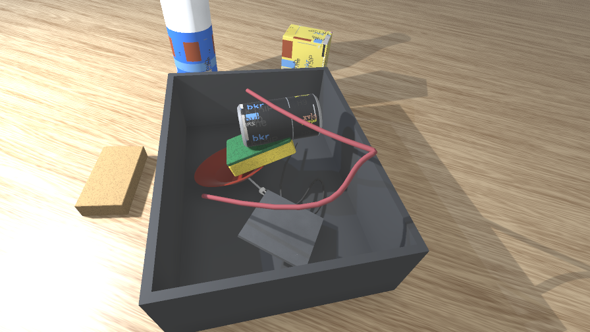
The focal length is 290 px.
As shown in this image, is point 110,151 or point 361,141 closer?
point 361,141

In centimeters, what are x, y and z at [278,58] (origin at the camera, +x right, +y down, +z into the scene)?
(-4.8, -30.8, 83.7)

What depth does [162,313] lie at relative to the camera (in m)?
0.293

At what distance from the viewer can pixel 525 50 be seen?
1009mm

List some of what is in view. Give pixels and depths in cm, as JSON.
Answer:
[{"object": "tile", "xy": [282, 230], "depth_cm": 41.6}, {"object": "sponge", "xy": [255, 154], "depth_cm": 44.8}, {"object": "can", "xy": [276, 124], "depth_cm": 42.6}]

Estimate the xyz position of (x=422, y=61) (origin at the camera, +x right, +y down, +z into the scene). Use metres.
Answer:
(0.389, -0.318, 0.893)

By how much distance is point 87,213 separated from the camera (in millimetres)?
449

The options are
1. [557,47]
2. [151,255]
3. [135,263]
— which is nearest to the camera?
[151,255]

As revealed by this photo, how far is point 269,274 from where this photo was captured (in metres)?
0.295

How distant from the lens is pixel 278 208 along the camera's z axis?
1.136ft

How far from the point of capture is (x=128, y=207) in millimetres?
461

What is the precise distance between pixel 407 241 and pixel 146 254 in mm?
290

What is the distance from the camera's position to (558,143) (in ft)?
2.200

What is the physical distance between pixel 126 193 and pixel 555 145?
2.898 ft

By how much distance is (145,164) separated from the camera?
0.534 metres

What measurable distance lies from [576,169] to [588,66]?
2.000 feet

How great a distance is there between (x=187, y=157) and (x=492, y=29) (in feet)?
3.984

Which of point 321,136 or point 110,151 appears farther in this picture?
point 321,136
